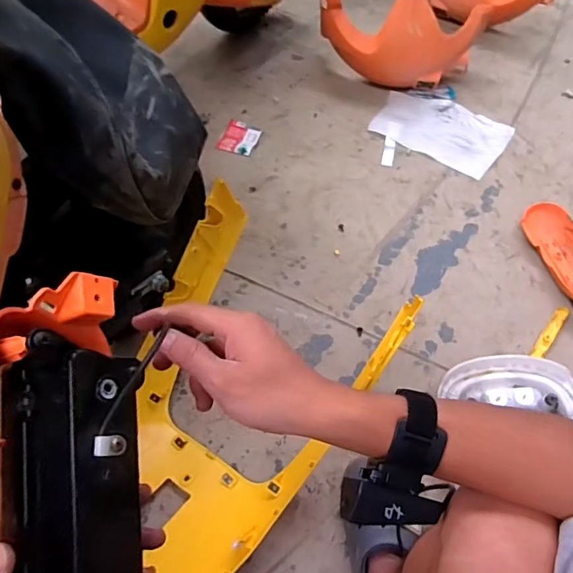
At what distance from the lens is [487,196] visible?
107.6 cm

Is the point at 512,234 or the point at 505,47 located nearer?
the point at 512,234

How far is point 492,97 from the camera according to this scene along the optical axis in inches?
51.00

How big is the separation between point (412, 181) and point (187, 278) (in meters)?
0.612

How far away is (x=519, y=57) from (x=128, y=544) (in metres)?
1.606

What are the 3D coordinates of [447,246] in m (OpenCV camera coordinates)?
(0.348, -0.082, 1.001)

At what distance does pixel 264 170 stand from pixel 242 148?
86mm

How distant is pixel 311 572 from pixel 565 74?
1.458 metres

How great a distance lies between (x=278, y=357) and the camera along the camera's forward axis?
1.049ft

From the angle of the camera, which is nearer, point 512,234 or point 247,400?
point 247,400

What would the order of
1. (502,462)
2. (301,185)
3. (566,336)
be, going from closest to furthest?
1. (502,462)
2. (566,336)
3. (301,185)

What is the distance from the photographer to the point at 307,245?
1009mm

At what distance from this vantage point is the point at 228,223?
0.779 metres

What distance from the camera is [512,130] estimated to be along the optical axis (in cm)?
120.7

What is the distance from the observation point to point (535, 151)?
116.3cm

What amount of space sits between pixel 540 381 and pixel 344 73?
39.05 inches

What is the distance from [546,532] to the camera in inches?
11.00

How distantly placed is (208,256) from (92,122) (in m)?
0.334

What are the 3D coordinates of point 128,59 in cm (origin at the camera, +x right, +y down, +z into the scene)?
(-16.3, -23.9, 56.7)

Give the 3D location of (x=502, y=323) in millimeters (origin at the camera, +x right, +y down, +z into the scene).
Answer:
(424, 74, 886)

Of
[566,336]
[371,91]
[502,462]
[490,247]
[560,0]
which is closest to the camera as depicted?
[502,462]

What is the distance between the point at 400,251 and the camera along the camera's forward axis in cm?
99.8

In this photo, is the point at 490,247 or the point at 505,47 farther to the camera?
the point at 505,47
